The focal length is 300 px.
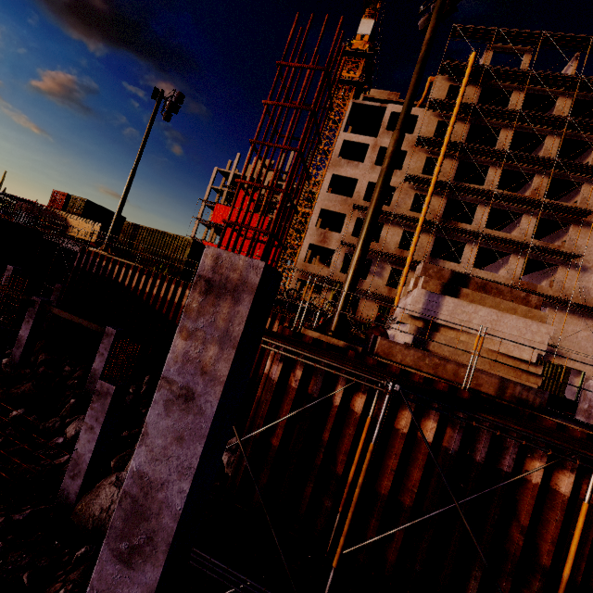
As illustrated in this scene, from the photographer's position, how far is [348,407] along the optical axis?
6.67 metres

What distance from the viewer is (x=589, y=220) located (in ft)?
87.8

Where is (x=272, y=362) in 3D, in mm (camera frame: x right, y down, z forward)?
(-569, 1595, 7137)

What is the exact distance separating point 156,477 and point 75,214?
43.2m

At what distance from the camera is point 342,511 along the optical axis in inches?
244

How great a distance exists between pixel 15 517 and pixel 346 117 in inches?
1498

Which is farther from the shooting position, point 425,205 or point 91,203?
point 91,203

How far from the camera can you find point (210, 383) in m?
2.56

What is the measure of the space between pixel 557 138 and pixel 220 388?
39234 mm

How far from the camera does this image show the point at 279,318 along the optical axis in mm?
15328

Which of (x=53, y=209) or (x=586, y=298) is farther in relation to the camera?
(x=53, y=209)

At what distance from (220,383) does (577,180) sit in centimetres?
3808

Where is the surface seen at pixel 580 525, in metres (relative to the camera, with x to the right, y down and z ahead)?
(5.13, 4.15, 5.36)

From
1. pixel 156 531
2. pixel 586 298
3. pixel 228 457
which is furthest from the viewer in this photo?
pixel 586 298

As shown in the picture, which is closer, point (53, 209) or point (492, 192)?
point (492, 192)

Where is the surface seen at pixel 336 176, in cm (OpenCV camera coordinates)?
(457, -1361, 3362)

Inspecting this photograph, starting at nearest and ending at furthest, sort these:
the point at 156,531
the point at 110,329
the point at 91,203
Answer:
the point at 156,531 < the point at 110,329 < the point at 91,203

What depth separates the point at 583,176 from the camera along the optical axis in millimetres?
27062

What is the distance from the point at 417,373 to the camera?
6352mm

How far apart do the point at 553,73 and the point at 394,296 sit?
24.7 m

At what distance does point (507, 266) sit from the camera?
2902 centimetres

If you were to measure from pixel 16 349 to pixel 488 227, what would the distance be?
4232 centimetres

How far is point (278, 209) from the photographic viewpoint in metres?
2.68
